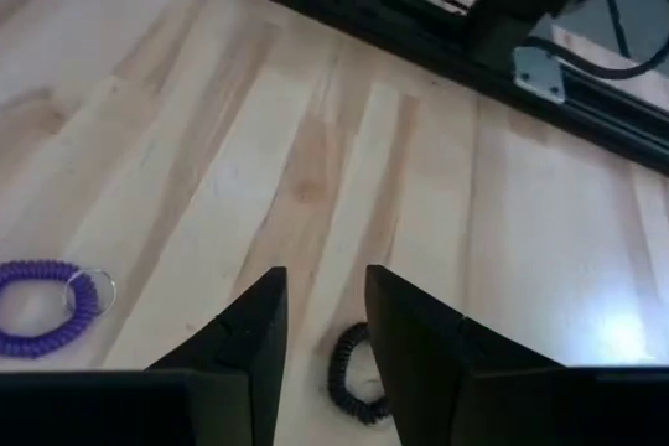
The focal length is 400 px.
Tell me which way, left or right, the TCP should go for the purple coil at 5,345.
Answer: Left
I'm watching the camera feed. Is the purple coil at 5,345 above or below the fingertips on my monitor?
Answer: Below
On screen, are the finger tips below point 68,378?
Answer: No
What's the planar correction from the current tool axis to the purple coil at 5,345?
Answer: Left by 145 mm, down by 61 mm
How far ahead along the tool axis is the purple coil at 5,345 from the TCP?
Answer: 56 mm
